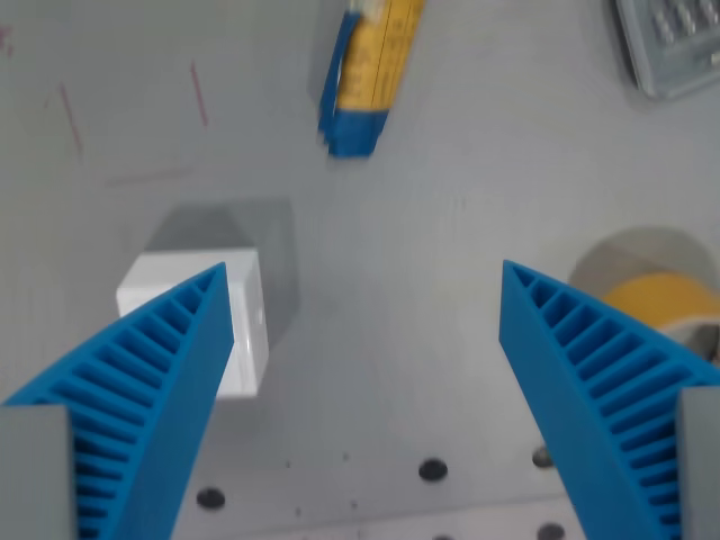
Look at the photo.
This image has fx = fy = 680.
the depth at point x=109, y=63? Approximately 332 millimeters.
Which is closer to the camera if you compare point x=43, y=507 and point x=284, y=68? Point x=43, y=507.
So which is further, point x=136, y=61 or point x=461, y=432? Point x=461, y=432.
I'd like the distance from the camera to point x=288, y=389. Approximately 402 millimeters.
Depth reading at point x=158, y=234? Approximately 364 millimeters.
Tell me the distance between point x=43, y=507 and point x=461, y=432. Approximately 352 millimeters.
